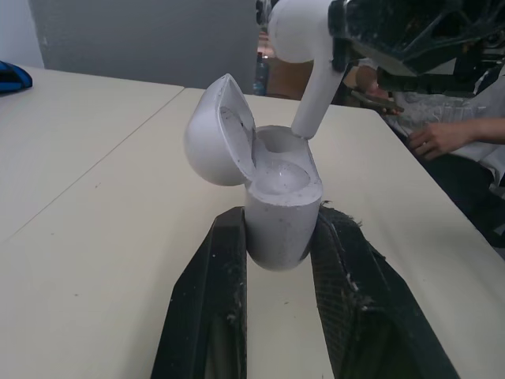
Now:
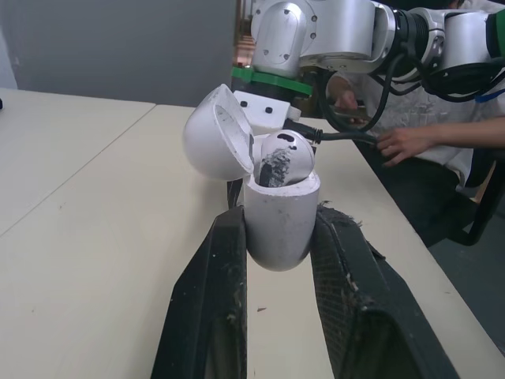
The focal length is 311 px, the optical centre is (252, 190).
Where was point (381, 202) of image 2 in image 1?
[421, 199]
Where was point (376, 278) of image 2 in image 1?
on the gripper
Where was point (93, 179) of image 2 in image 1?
[120, 162]
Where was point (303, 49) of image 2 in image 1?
moved
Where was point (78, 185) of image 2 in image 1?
[105, 168]
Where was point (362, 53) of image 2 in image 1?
moved
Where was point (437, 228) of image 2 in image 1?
hidden
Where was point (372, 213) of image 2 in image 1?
[412, 211]
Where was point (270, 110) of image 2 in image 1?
moved
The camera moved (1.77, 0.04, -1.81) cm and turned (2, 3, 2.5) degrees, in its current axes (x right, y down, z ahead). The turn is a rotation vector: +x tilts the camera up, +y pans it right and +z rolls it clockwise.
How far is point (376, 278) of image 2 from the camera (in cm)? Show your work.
Same point in image 1: it moves with the camera, so can't triangulate
Depth: about 6.3 cm
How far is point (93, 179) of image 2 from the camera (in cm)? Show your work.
Same point in image 1: (120, 162)
Lens distortion: small
Corrected for the turn = (120, 162) rotated by (-2, -3, -2.5) degrees = (100, 179)
Shift in x = 100 - 93 = 7 px, too small to triangulate
Depth: about 36.1 cm
